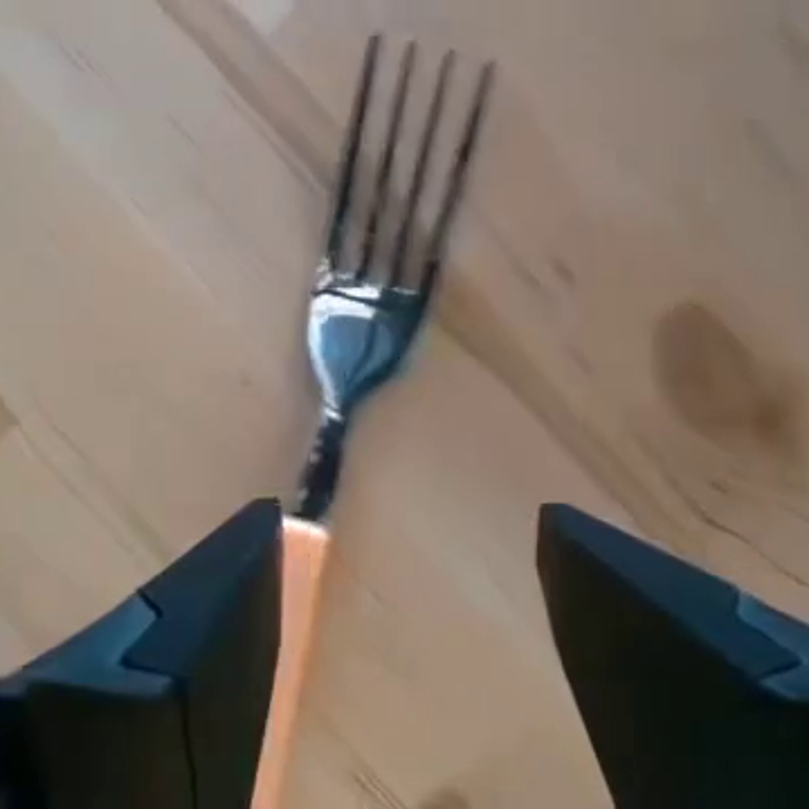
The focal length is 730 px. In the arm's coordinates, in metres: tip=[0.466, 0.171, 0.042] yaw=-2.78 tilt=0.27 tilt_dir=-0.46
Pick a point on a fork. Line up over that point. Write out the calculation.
Fork: pixel (365, 304)
Going straight down, the gripper lands at: (449, 462)
Offset right in the picture ≈ -0.018 m
Offset up in the picture ≈ 0.032 m
Picture right, in the arm's axes = (cos(yaw), sin(yaw)) = (cos(-2.78), sin(-2.78)) = (-0.935, -0.354)
Picture up, in the arm's axes = (-sin(yaw), cos(yaw)) = (0.354, -0.935)
Move = offset right * picture right + offset up * picture up = -0.018 * (-0.935, -0.354) + 0.032 * (0.354, -0.935) = (0.028, -0.024) m
New position = tip + move = (0.466, 0.171) + (0.028, -0.024) = (0.494, 0.147) m
Distance to move = sqrt(0.028^2 + (-0.024)^2) = 0.037 m
Lined up already (within 0.02 m)? 0.037 >= 0.02, so no
